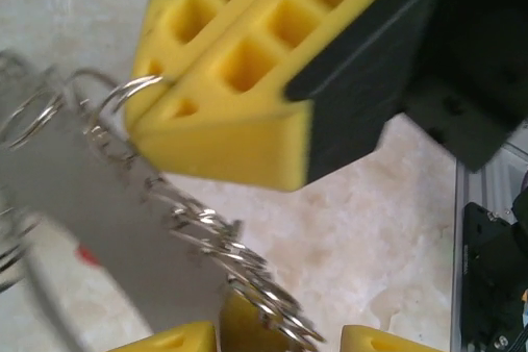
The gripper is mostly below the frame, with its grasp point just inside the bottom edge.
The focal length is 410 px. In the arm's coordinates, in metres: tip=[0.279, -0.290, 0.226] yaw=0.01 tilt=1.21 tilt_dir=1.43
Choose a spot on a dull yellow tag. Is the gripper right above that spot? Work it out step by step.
Dull yellow tag: pixel (248, 332)
Going straight down, the gripper lands at: (279, 343)
Error right in the image ≈ -0.007 m
Error up in the image ≈ 0.002 m
Image right, in the arm's axes = (cos(yaw), sin(yaw)) = (cos(0.01), sin(0.01)) = (1.000, 0.010)
Image up, in the arm's axes = (-sin(yaw), cos(yaw)) = (-0.010, 1.000)
Move = error right × image right + error up × image up = -0.007 × (1.000, 0.010) + 0.002 × (-0.010, 1.000) = (-0.007, 0.002) m
Target = tip + move = (0.279, -0.290) + (-0.007, 0.002) = (0.272, -0.288) m
Length of the move = √((-0.007)² + 0.002²) = 0.007 m
Lined up (within 0.02 m)? 0.007 < 0.02, so yes
